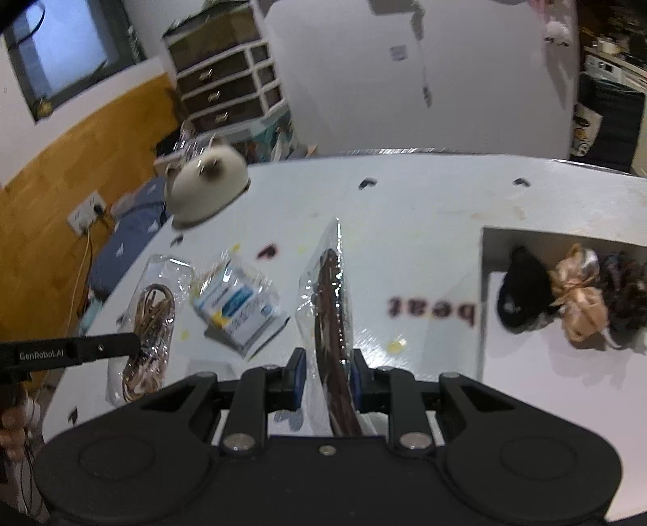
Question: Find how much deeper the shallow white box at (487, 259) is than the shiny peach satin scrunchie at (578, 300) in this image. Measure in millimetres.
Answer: Behind the shiny peach satin scrunchie at (578, 300), at a greater camera distance, sits the shallow white box at (487, 259), by 89 mm.

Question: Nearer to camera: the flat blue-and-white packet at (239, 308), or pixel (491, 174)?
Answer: In this photo, of the flat blue-and-white packet at (239, 308) and pixel (491, 174), the one closer to the camera is the flat blue-and-white packet at (239, 308).

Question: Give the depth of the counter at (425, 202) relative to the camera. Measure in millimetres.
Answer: The counter at (425, 202) has a depth from the camera of 406 mm.

